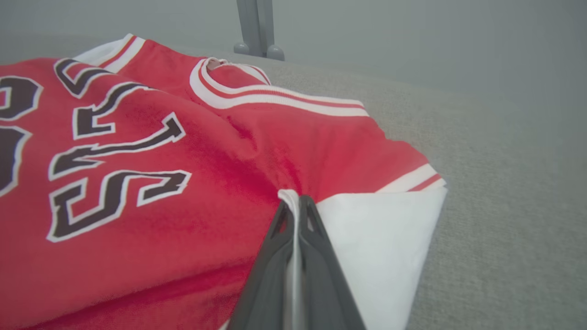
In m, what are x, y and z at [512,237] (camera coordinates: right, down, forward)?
(0.119, 0.030, 0.118)

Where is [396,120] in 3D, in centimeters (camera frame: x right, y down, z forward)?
(8.0, -4.8, 17.4)

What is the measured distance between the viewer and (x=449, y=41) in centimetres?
37.7

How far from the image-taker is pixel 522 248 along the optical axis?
0.376 feet

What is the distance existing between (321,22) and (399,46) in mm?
152

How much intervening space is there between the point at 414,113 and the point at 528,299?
0.138 metres

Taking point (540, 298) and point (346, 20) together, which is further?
point (346, 20)

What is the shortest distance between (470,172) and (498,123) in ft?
0.247

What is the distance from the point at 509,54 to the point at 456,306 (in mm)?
475

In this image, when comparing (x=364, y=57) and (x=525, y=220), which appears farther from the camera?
(x=364, y=57)

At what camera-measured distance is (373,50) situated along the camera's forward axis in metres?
0.432

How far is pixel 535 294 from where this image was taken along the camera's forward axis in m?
0.101

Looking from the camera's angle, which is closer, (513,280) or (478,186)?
(513,280)

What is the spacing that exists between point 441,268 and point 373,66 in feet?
1.497

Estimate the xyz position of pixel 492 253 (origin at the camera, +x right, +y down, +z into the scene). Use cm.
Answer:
(10.2, 3.6, 11.3)

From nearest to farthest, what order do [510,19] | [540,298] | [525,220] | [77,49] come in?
1. [540,298]
2. [525,220]
3. [77,49]
4. [510,19]

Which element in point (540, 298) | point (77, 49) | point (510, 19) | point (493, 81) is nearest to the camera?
point (540, 298)

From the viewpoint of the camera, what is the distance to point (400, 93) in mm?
200

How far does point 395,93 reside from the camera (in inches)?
7.91

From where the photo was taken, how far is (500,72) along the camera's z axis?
38.4 cm

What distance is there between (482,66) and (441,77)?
0.210 ft

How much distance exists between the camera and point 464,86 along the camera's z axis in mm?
422

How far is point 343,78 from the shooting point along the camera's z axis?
216 millimetres
